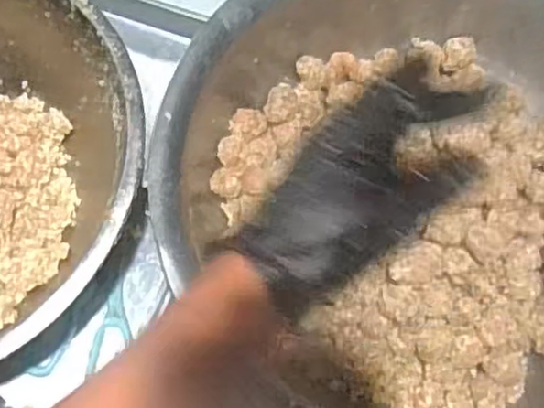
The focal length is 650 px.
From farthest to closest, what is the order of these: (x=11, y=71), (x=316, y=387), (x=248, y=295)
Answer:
(x=11, y=71) > (x=316, y=387) > (x=248, y=295)

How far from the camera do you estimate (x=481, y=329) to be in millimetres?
491

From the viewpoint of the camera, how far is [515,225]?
514 mm

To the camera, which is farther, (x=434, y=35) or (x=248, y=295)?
(x=434, y=35)

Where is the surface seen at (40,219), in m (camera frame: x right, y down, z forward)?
(-0.195, 0.013, 0.539)

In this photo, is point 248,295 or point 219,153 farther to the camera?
point 219,153

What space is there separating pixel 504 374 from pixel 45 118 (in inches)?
16.78

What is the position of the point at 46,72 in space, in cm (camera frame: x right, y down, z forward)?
(-20.0, -11.6, 56.9)

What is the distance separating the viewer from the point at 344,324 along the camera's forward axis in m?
0.50

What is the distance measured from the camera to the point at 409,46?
60.0cm

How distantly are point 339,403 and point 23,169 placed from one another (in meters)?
0.31

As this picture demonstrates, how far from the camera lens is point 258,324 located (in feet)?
0.95

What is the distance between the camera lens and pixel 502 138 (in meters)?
0.58

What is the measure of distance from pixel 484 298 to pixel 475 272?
21mm

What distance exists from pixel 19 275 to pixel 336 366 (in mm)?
255

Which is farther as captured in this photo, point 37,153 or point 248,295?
point 37,153

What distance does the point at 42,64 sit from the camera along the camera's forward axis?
1.857ft

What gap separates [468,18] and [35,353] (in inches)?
18.52

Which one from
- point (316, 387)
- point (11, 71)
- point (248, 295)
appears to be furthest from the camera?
point (11, 71)

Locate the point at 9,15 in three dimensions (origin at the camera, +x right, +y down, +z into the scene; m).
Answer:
(-0.223, -0.160, 0.546)

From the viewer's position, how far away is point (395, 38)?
2.013 ft

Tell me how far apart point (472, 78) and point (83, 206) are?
0.36 meters

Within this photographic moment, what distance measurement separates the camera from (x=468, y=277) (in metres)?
0.51
